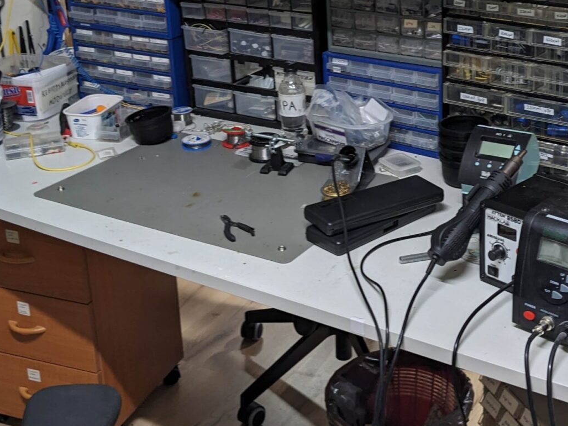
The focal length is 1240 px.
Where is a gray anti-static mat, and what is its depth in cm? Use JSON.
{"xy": [199, 196], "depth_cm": 227.7}
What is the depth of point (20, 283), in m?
2.534
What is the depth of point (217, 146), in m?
2.553
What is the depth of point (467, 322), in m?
1.799
